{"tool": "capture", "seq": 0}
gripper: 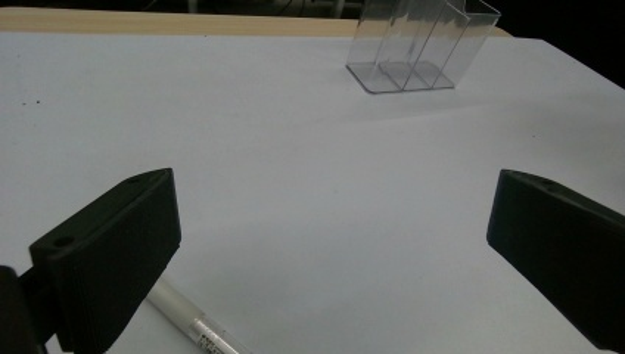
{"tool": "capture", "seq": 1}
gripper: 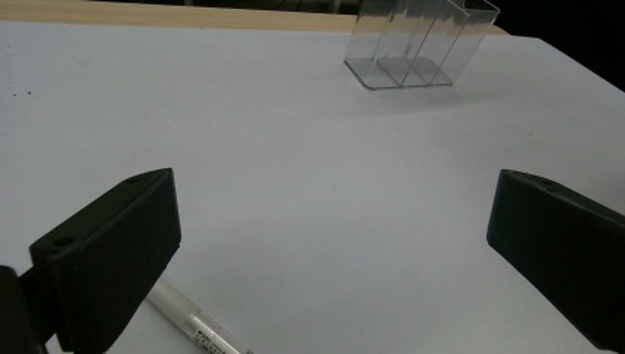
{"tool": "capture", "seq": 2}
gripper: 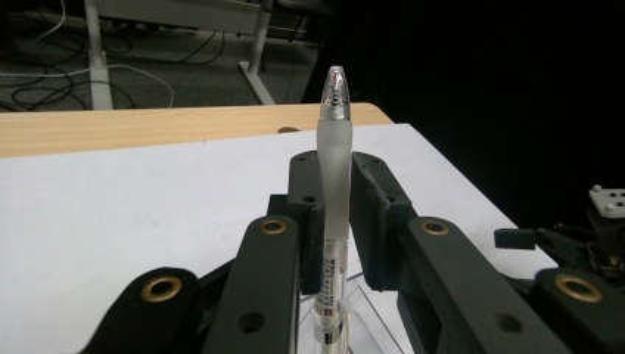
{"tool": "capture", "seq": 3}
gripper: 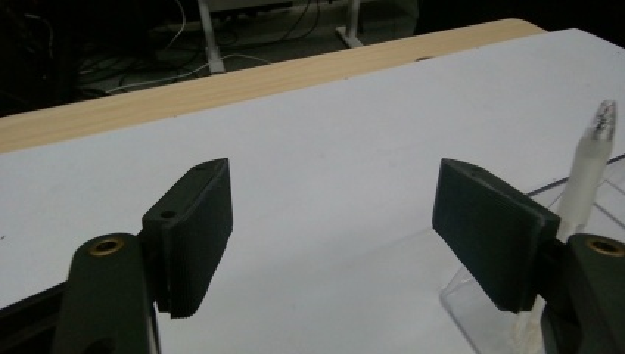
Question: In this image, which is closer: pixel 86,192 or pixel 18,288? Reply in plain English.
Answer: Looking at pixel 86,192 and pixel 18,288, the camera sits closer to pixel 18,288.

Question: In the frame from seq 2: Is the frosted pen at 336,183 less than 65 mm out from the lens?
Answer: no

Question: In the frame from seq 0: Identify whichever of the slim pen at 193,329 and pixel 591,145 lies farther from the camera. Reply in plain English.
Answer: Of the two, the slim pen at 193,329 and pixel 591,145, the farther is pixel 591,145.

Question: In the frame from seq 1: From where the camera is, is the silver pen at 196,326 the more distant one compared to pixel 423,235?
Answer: no

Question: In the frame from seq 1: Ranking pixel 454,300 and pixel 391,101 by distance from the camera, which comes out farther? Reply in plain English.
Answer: Comparing pixel 391,101 and pixel 454,300, the more distant object is pixel 391,101.

